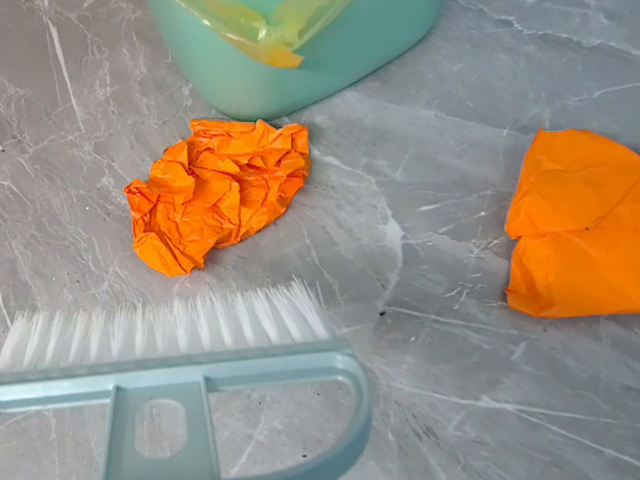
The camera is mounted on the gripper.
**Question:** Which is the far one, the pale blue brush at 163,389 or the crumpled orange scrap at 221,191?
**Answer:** the crumpled orange scrap

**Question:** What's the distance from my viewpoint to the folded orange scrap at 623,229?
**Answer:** 319 millimetres

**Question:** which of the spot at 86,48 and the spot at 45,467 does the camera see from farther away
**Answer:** the spot at 86,48

